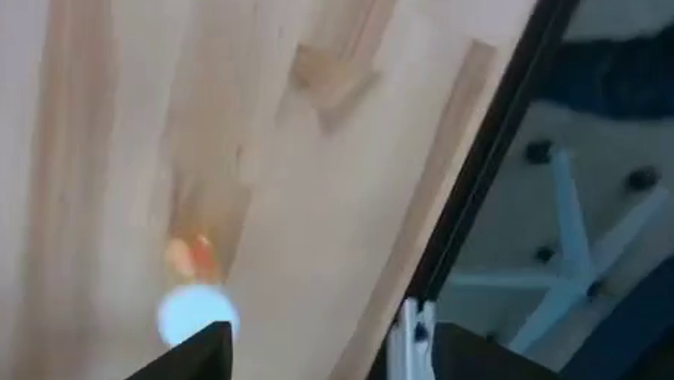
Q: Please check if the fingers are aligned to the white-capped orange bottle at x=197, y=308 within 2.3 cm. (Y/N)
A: N.
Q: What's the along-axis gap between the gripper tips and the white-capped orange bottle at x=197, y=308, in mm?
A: 48 mm.
